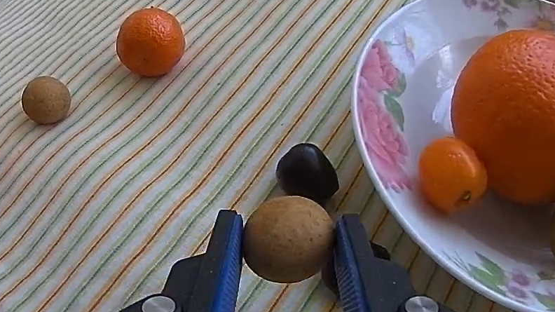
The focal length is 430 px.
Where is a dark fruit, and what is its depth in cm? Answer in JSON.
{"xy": [306, 174], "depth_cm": 16.1}
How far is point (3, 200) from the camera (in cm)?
17.4
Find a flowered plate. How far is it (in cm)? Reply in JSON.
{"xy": [497, 244], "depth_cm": 13.8}
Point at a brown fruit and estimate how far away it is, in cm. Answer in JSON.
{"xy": [45, 99], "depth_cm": 19.5}
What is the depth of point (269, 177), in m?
0.181
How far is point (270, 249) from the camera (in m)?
0.110
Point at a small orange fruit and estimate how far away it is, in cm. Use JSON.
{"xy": [150, 38], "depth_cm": 20.7}
